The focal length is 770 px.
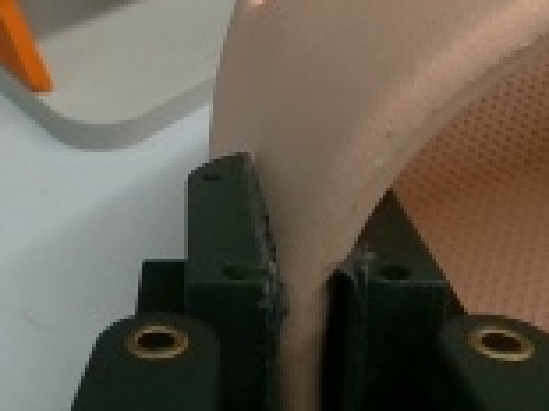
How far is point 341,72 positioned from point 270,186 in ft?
0.055

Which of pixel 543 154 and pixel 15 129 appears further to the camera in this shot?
pixel 15 129

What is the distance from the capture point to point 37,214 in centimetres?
23.6

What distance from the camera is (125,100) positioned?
0.874 ft

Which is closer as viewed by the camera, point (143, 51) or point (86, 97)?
point (86, 97)

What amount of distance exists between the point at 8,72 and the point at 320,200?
210mm

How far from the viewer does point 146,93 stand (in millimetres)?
271

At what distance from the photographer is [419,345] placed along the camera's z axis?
7.8cm

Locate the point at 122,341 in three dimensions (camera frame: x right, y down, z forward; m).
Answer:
(-0.014, 0.012, 0.070)

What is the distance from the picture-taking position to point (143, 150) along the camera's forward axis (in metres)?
0.262

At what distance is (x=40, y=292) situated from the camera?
217 millimetres

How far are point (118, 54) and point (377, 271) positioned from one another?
0.226 m

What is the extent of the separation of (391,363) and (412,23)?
3.6 cm

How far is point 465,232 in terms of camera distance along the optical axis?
0.182 metres

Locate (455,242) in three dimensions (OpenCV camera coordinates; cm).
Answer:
(4.1, 0.8, 18.1)

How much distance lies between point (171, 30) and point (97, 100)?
53 millimetres

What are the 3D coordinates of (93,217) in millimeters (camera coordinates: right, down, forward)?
(-57, 4, 238)

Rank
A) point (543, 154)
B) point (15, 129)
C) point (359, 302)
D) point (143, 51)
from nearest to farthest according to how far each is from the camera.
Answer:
point (359, 302) → point (543, 154) → point (15, 129) → point (143, 51)

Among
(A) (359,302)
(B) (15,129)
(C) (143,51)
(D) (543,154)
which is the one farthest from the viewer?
(C) (143,51)

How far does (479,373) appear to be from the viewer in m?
0.069

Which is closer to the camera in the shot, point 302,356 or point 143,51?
point 302,356

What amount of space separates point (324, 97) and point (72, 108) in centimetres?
18.7

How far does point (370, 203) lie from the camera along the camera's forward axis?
8.2 cm
